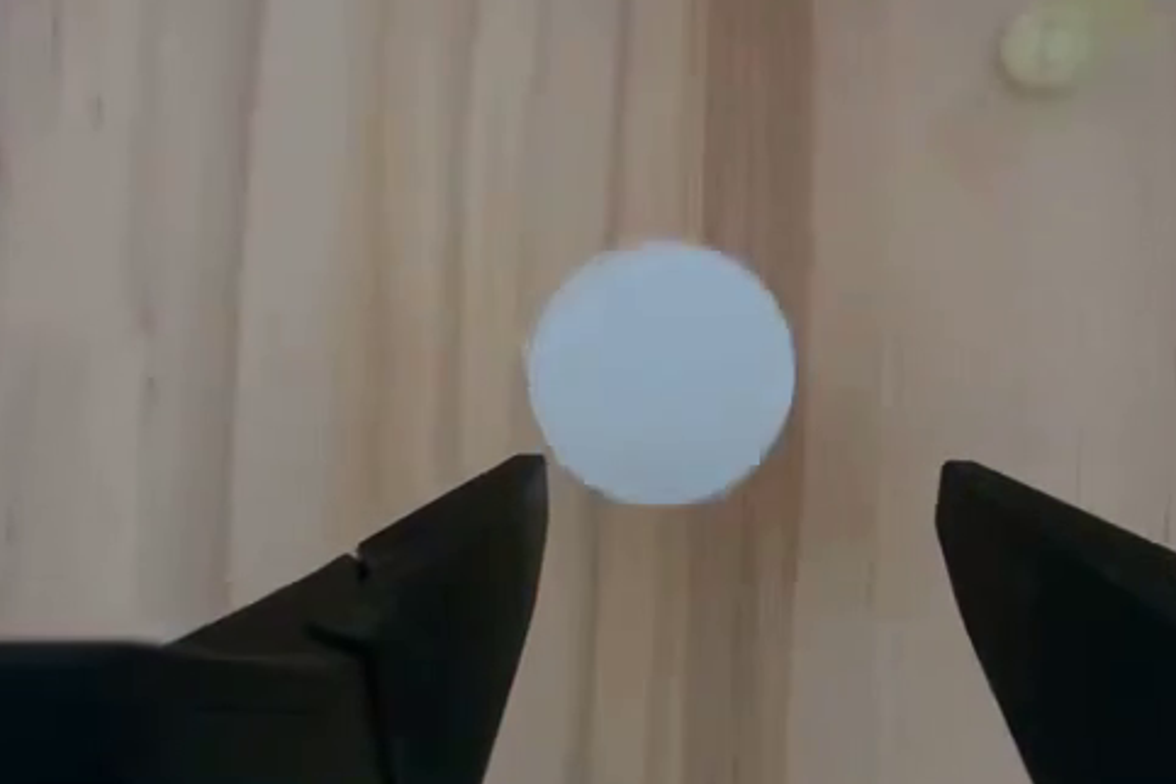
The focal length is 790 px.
How wide is the white cap near x=663, y=349, so I know how far to open the claw? Tell me briefly. -> Around 1.7 inches across.
